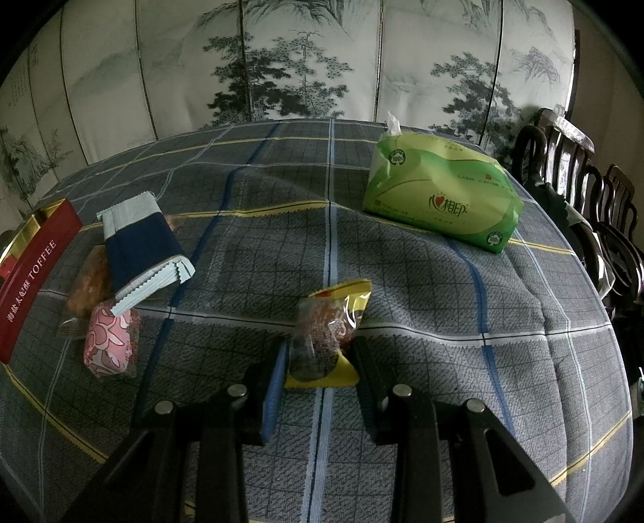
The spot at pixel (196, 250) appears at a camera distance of 0.181 metres.
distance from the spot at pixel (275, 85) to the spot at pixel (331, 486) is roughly 1.050 metres
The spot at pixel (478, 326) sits 0.135 metres from the camera.
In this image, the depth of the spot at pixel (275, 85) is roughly 0.714 metres.
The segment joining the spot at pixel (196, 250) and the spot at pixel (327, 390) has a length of 0.145 metres.
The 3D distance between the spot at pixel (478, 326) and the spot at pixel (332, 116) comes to 0.985 metres.
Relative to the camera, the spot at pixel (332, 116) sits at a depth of 0.842 metres.
